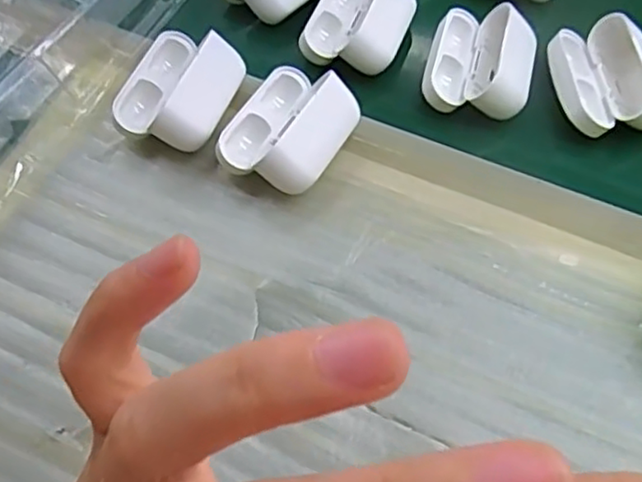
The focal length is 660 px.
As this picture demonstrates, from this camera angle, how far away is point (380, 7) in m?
0.358

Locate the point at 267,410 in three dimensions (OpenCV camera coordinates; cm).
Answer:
(-0.7, 2.3, 8.8)

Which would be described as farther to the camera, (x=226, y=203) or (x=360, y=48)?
(x=360, y=48)

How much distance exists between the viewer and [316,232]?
0.302 meters

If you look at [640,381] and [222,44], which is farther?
[222,44]

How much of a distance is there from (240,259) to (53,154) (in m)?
0.117

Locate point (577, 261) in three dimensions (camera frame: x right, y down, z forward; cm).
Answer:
(11.4, 0.9, 29.3)

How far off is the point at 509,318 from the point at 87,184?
0.689 feet

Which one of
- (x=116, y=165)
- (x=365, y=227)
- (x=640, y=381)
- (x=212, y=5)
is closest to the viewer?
(x=640, y=381)

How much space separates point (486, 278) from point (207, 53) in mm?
175

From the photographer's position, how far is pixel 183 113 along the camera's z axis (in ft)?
1.033

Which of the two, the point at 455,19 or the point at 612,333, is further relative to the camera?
the point at 455,19

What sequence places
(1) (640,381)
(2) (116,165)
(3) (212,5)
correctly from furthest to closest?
(3) (212,5) > (2) (116,165) > (1) (640,381)

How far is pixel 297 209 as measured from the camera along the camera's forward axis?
31.1cm

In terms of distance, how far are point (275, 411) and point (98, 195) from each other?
0.849 ft

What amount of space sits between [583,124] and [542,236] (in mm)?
71

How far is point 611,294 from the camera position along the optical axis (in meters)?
0.286

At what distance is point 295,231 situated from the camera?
30.4cm

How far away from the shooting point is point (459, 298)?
285mm

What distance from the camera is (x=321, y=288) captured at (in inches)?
11.23

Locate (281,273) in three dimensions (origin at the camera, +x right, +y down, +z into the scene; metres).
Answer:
(-0.017, 0.015, 0.289)

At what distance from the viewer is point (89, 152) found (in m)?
0.332

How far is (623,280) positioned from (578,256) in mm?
21
